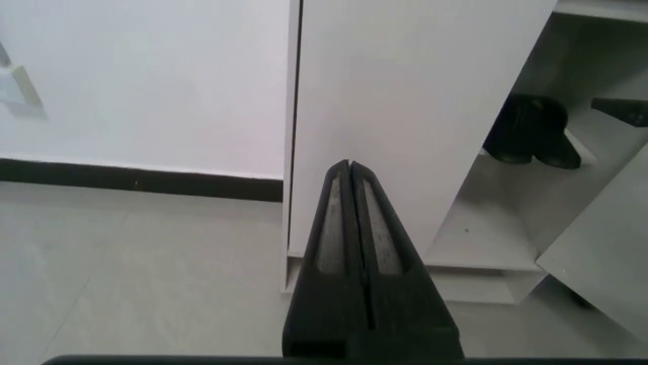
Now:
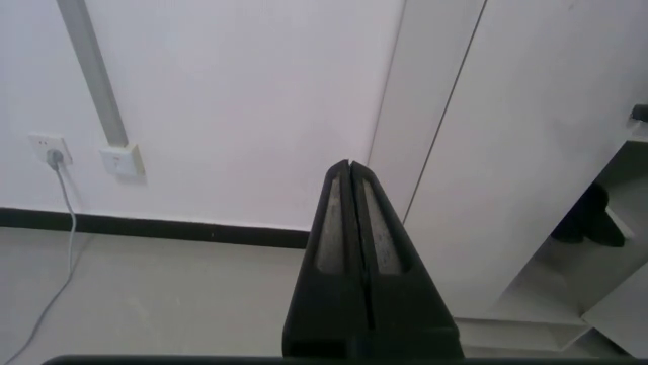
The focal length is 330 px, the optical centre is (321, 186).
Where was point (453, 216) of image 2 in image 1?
[347, 109]
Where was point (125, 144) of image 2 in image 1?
[6, 64]
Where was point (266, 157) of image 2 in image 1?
[175, 82]
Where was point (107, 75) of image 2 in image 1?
out of view
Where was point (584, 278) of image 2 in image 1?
[542, 217]
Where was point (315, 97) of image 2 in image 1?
[216, 1]
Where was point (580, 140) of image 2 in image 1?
out of view
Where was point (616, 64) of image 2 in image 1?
out of view
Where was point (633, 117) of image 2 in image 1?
out of view
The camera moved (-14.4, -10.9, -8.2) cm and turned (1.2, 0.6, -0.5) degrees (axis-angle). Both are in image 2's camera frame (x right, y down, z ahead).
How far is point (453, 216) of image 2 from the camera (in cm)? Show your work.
In image 1: (347, 109)
Lens distortion: small
Corrected for the turn = (347, 109) rotated by (-1.2, -0.6, 0.5) degrees = (344, 117)
Disparity in x = 344 − 453 = -109 px
Pixels from centre = 344 − 321 = 23 px
Depth = (focal length × move right − pixels from centre × move ahead) ÷ disparity = (330 × (-14.4) − 23 × (-8.2)) ÷ (-109) = (-4752 − (-188.6)) ÷ (-109) = -4563.4 ÷ (-109) = 41.9 cm
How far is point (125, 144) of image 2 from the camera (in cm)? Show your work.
In image 1: (6, 64)
Lens distortion: small
Corrected for the turn = (6, 64) rotated by (-1.2, -0.6, 0.5) degrees = (3, 68)
Disparity in x = 3 − 125 = -122 px
Pixels from centre = 3 − 321 = -318 px
Depth = (focal length × move right − pixels from centre × move ahead) ÷ disparity = (330 × (-14.4) − (-318) × (-8.2)) ÷ (-122) = (-4752 − 2607.6) ÷ (-122) = -7359.6 ÷ (-122) = 60.3 cm
